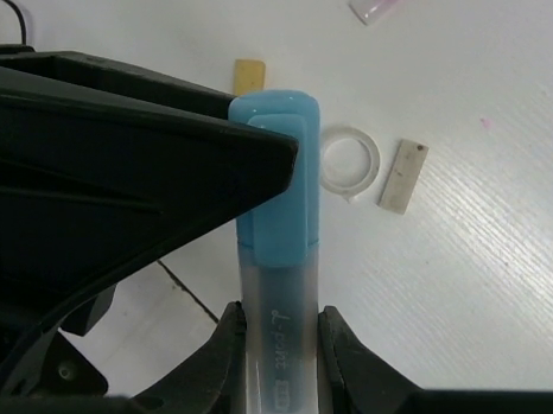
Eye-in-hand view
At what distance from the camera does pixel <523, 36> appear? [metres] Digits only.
0.332

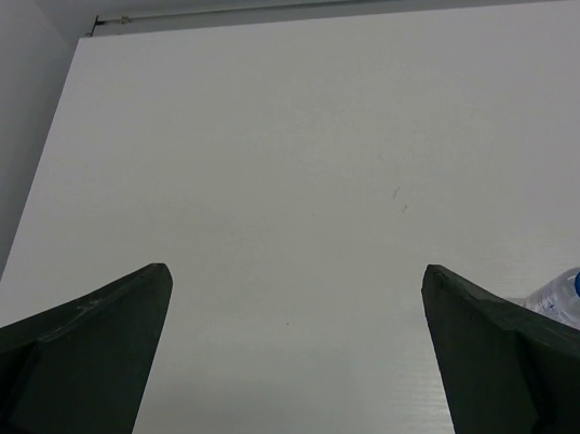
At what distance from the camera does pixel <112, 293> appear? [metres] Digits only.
0.115

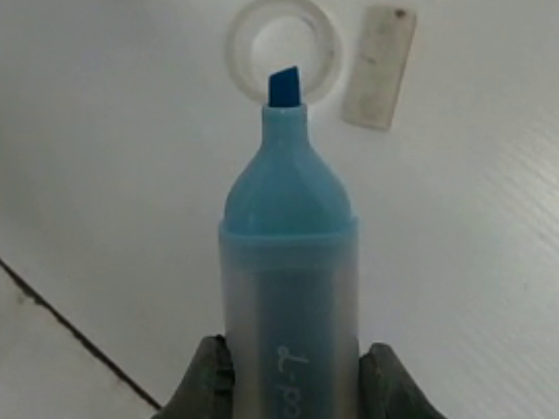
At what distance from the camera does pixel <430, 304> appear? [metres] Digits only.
0.361

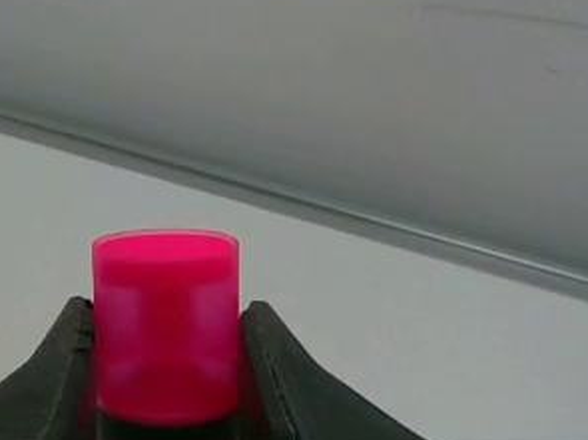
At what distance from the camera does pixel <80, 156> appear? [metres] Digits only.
0.578

